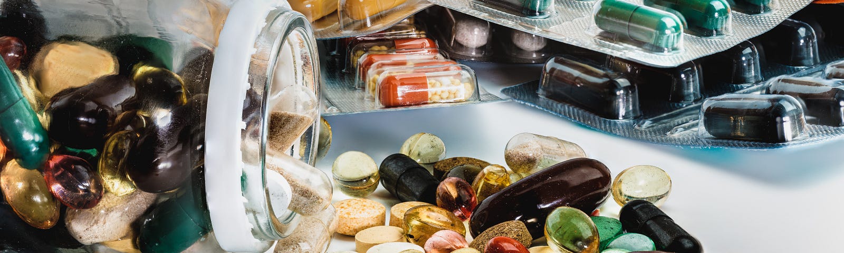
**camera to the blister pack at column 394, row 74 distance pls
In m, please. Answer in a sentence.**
Relative to the camera, the blister pack at column 394, row 74 sits at a depth of 0.216 m.

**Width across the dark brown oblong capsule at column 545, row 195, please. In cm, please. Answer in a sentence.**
A gripper closing on the dark brown oblong capsule at column 545, row 195 needs an opening of about 1.0 cm.

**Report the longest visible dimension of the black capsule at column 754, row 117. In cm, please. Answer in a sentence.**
Based on the photo, the length of the black capsule at column 754, row 117 is estimated at 2.1 cm.

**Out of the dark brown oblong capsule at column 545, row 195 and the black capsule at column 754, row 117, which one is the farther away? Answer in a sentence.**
Depth comparison of the dark brown oblong capsule at column 545, row 195 and the black capsule at column 754, row 117: the farther is the black capsule.

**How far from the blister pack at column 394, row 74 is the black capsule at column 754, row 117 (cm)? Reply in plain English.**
Straight-line distance, the black capsule at column 754, row 117 to the blister pack at column 394, row 74: 7.4 cm.

